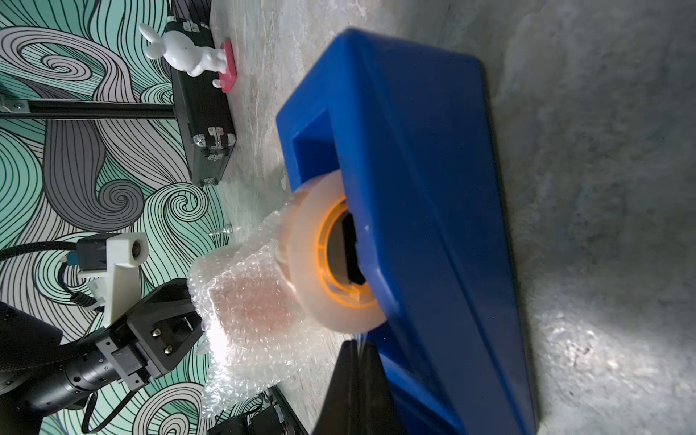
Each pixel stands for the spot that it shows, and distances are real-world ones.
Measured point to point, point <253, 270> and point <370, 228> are 6 inches apart.
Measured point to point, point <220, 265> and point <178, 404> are 31 inches apart.
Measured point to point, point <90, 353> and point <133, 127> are 27 inches apart.
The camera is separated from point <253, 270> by 8 inches.
